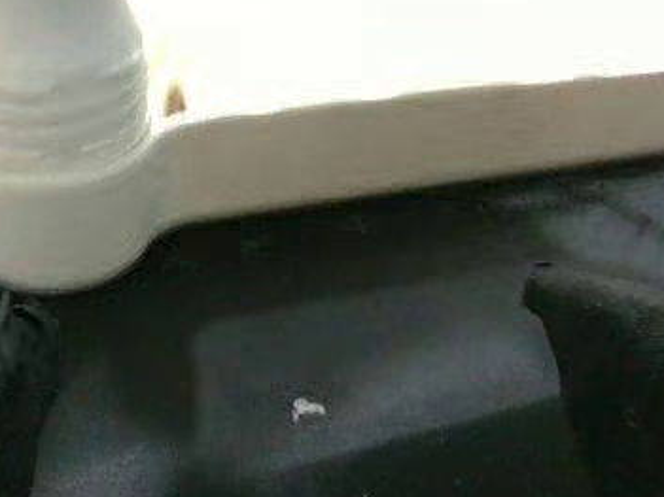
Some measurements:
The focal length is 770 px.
Input: is the spot at pixel x=19, y=460 closer than 200mm to the camera
Answer yes or no.
Output: yes
Input: Along the viewing direction, how far away is the spot at pixel x=453, y=480?
Output: 171mm
Input: The spot at pixel x=89, y=180 and the spot at pixel x=594, y=282: which is further from the camera?
Output: the spot at pixel x=89, y=180
